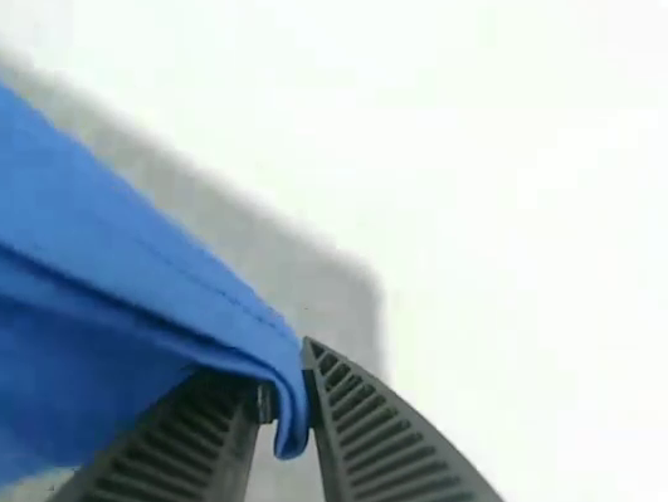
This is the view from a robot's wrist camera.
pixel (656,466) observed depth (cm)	54.1
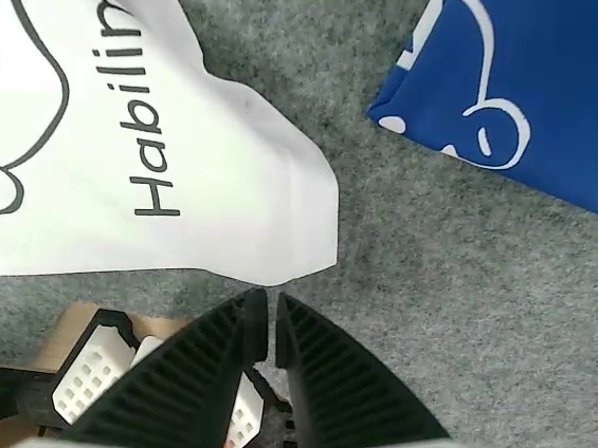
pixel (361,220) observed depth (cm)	20.7
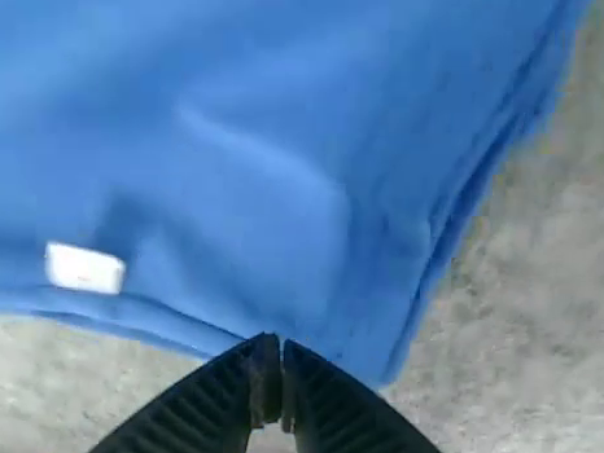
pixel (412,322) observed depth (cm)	16.7
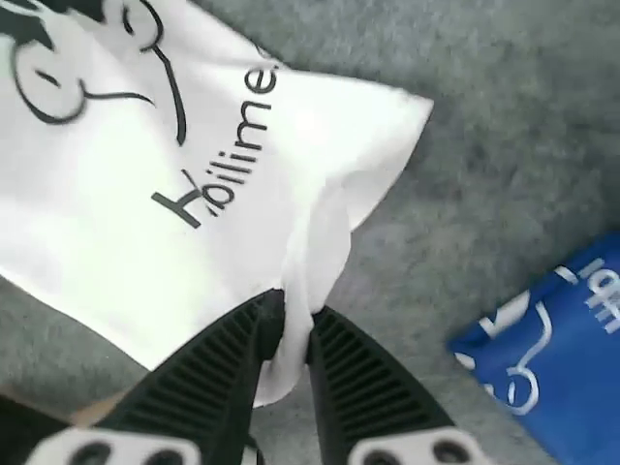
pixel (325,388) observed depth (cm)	9.6
